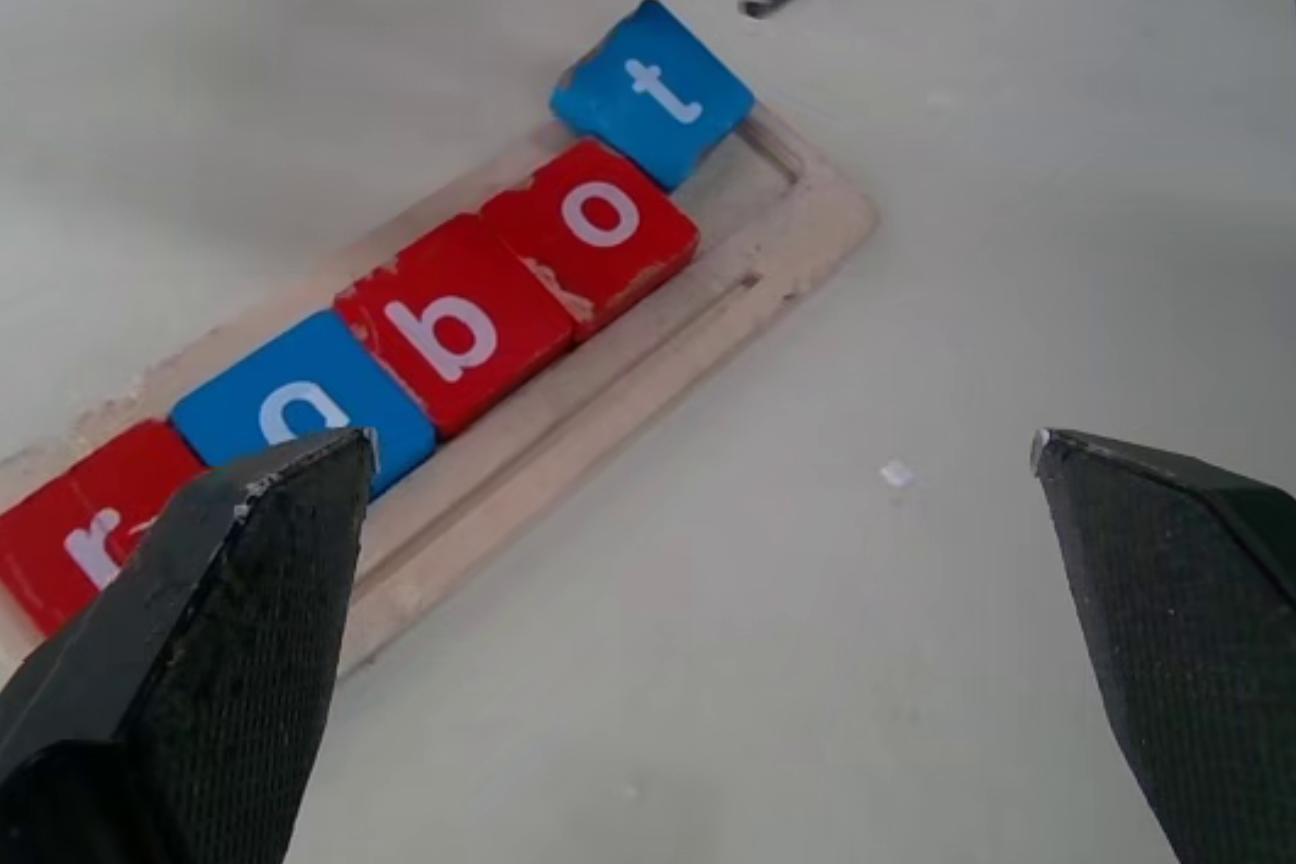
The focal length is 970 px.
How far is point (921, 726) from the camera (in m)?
0.158
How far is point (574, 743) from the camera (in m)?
0.148
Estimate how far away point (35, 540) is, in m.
0.144
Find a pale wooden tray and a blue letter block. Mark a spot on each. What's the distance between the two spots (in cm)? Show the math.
Pale wooden tray: pixel (779, 218), depth: about 19.9 cm
Blue letter block: pixel (650, 93), depth: about 19.0 cm
Difference in the image plane: about 3.5 cm
Depth difference = 19.9 - 19.0 = 0.9 cm
Distance = sqrt(difference in the image plane^2 + depth difference^2) = sqrt(3.5^2 + 0.9^2) = 3.6 cm
